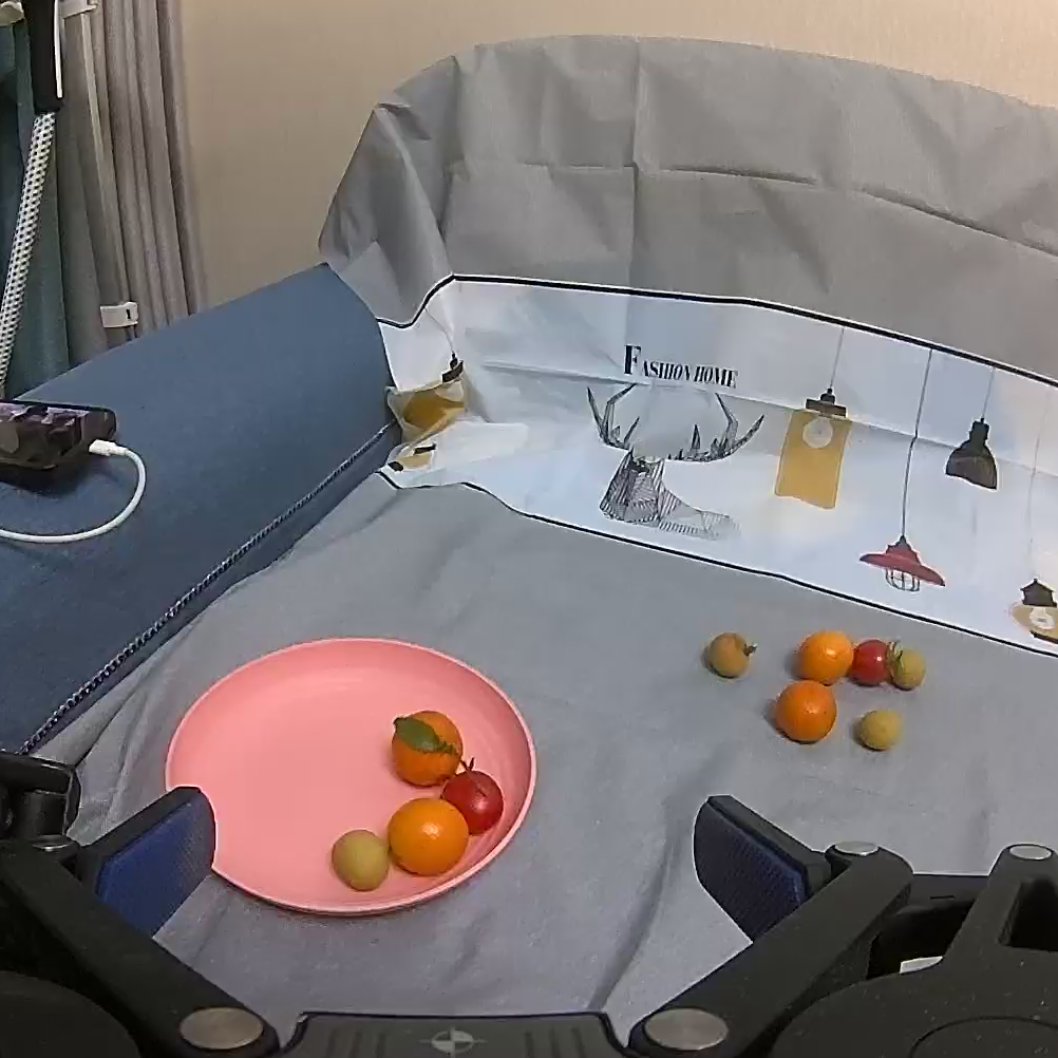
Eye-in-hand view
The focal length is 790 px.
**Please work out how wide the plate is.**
19.6 centimeters

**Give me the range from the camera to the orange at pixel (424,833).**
36.5 centimeters

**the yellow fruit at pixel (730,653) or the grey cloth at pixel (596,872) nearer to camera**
The grey cloth

